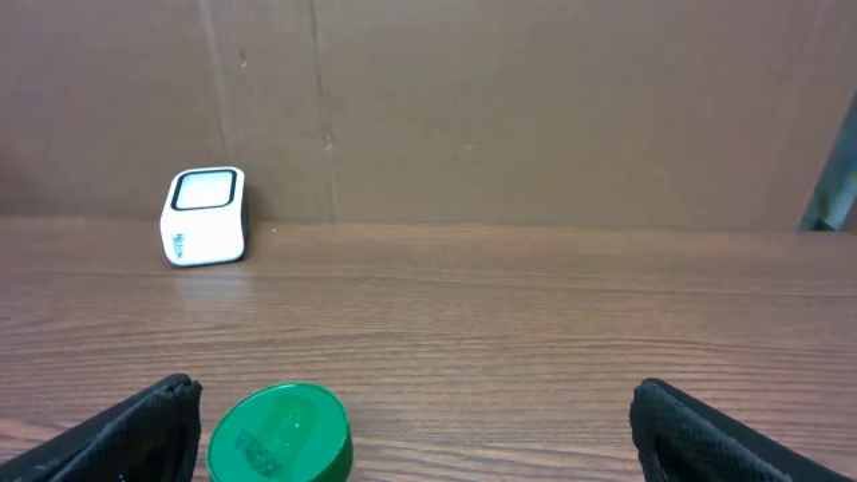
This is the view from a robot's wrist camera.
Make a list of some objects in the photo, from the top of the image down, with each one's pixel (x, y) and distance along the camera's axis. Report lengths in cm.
white electronic device: [204, 220]; 50.7 cm
green cylinder: [297, 431]; 21.0 cm

